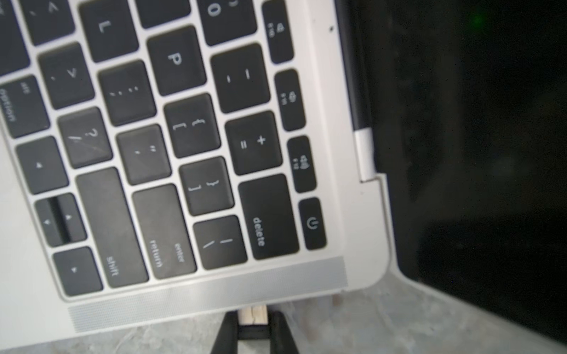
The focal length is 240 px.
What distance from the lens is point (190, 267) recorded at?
0.272 ft

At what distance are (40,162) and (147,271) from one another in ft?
0.17

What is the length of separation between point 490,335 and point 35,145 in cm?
18.1

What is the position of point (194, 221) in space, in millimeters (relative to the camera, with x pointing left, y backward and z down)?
(32, -81, 15)

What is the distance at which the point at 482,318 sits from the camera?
0.10m

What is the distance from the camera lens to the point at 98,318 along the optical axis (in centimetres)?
8.4

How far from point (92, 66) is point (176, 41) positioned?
0.03 metres

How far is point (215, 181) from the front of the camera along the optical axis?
0.259 feet

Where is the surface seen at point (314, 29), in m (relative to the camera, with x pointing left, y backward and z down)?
(-0.008, -0.073, -0.040)

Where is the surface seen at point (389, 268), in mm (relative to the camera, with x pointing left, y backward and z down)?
(-40, -94, 33)

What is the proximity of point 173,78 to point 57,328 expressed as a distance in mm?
103

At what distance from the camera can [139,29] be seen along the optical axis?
0.230ft

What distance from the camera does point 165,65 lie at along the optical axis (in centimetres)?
7.2

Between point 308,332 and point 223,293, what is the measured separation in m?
0.04

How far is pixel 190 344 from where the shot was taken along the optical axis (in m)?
0.10

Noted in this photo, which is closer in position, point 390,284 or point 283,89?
point 283,89

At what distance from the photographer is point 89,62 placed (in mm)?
70

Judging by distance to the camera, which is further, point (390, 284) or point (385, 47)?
point (390, 284)

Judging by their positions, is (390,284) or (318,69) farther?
(390,284)

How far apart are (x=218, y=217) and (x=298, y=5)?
0.07 m

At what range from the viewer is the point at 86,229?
78 mm
